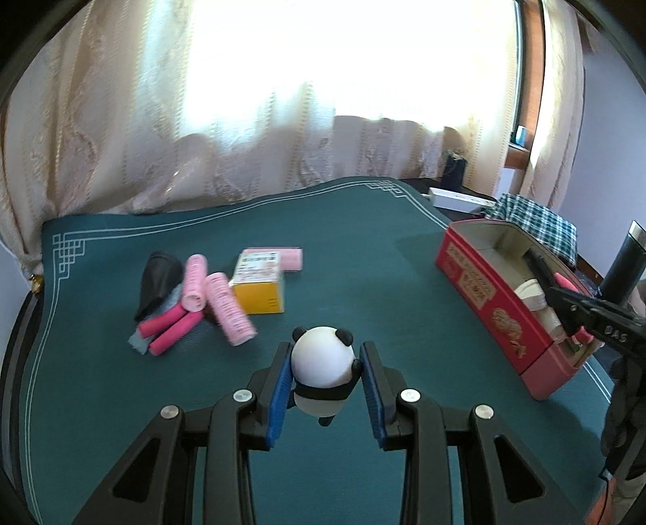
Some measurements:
Query: I want the depth gap: how far behind the surface at <490, 331> is the surface at <175, 183>?
Result: 0.112 m.
Query: How far from the camera would you say the surface at <464, 108> is?
Result: 0.479 m.
Query: does the green worktop @ <363, 250> sit further than 0.21 m away from the lens
True or false?
Result: True.
Query: What's the camera depth reading for the surface at <451, 172>?
Result: 0.492 m.
Query: how far is the green worktop @ <363, 250> from the yellow carton @ <260, 289> in real life
Result: 0.164 m.
